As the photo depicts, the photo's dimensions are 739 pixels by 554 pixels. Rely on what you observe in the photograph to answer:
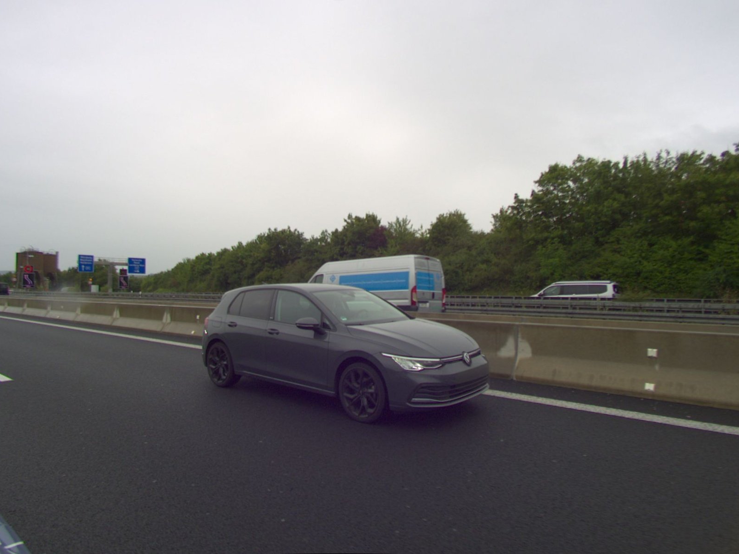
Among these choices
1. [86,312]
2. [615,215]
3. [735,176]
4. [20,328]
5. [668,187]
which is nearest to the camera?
[20,328]

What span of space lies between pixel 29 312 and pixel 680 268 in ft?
145

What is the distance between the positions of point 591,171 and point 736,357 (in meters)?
48.4

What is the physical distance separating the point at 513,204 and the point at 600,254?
11381 mm

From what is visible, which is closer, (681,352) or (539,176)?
(681,352)

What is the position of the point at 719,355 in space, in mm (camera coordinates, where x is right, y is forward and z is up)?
(4046, 5602, -880)

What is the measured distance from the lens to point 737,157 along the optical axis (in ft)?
126

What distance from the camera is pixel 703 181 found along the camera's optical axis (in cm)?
3806

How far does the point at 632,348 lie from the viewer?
6.14m

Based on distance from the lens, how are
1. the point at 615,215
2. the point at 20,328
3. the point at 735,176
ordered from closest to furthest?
1. the point at 20,328
2. the point at 735,176
3. the point at 615,215

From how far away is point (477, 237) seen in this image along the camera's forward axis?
55.1 meters

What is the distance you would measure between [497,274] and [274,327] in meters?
10.4

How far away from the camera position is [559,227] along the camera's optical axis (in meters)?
56.3

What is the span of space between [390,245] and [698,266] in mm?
35208

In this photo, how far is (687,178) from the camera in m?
42.7

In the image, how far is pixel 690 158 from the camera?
41.0 m

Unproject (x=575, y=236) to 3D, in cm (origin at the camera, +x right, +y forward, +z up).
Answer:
(2309, 5340, 448)

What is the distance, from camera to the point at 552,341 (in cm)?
676

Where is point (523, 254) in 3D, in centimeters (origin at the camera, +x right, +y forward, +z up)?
(1575, 4857, 223)

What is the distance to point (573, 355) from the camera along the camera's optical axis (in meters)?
6.62

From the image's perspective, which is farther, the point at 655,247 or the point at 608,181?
the point at 608,181

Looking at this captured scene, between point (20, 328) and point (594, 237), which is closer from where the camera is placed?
point (20, 328)

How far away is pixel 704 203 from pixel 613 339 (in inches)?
1663
